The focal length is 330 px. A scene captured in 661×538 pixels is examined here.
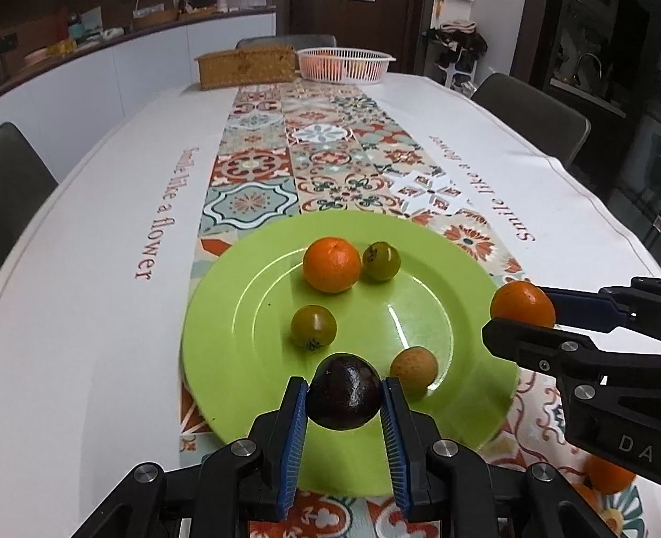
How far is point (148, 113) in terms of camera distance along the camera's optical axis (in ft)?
2.078

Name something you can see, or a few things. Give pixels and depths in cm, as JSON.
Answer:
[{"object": "green plate", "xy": [239, 313], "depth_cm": 21.1}, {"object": "dark plum", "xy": [344, 392], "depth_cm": 10.6}, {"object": "tan fruit", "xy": [414, 367], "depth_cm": 16.9}, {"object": "wicker box", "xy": [247, 64], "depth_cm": 71.7}]

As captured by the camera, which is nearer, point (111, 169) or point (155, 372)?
point (155, 372)

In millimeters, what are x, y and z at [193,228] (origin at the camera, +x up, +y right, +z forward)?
(41, -132, 299)

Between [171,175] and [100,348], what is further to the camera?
[171,175]

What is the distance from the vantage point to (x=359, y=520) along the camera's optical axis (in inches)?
5.17

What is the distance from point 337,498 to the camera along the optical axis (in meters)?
0.141

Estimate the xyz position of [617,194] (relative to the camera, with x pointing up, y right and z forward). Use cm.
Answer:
(36.4, 121.5, 98.5)

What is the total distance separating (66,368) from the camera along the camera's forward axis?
0.183 metres

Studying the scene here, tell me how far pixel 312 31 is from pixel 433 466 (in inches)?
92.95

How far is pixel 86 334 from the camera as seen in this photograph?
0.207 meters

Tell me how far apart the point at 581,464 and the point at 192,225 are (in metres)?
0.381

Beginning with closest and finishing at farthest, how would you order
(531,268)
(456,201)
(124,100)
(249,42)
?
(531,268)
(456,201)
(249,42)
(124,100)

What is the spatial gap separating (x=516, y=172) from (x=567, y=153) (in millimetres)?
190

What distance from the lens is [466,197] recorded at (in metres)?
0.358

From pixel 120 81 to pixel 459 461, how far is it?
6.701 ft

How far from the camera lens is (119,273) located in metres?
0.256

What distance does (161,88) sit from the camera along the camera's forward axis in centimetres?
143.8
